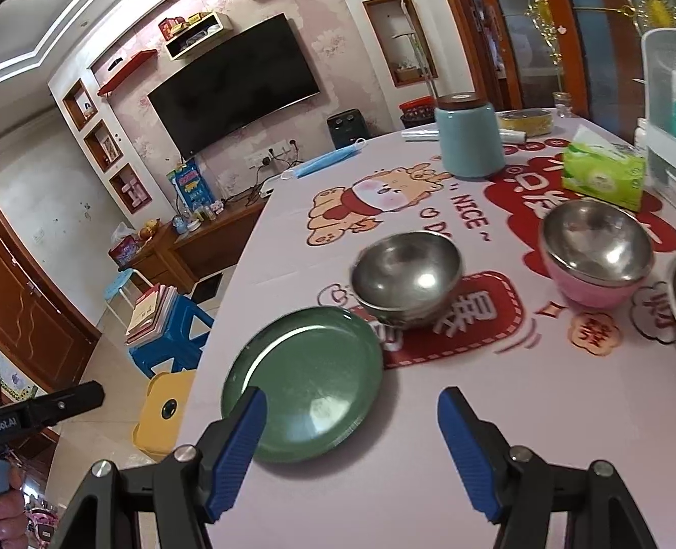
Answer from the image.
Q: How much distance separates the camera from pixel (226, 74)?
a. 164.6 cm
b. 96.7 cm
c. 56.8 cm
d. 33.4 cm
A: a
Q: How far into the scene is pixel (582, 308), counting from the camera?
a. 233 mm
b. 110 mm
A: a
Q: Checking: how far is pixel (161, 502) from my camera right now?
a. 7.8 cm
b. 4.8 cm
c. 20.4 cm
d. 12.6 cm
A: b
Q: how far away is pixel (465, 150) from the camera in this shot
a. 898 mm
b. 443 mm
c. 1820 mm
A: b
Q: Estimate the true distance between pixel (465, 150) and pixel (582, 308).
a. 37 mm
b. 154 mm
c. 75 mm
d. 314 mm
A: d
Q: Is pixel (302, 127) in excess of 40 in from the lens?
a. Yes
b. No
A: a
